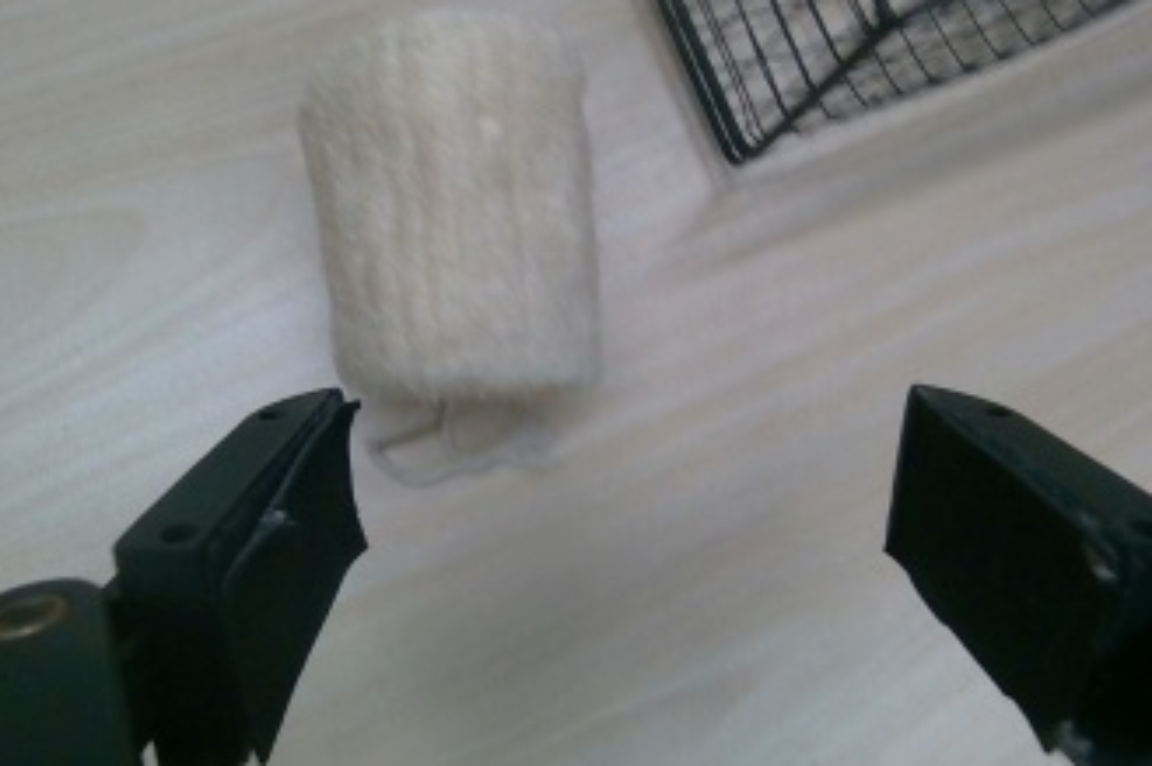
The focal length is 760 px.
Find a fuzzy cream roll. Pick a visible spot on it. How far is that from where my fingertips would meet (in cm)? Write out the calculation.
Where the fingertips would meet: at (614, 435), depth ≈ 11.4 cm
Fuzzy cream roll: at (442, 124), depth ≈ 14.8 cm
Ahead = object depth − fingertip depth = 14.8 − 11.4 = 3.4 cm
Right of the fingertips ≈ -3.1 cm
Down from the fingertips ≈ -5.8 cm
Straight-line distance = √(ahead² + right² + down²) = √(3.4² + (-3.1)² + (-5.8)²) = 7.4 cm
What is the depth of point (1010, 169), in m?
0.239
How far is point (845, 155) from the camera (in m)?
0.231
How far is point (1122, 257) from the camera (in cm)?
24.3
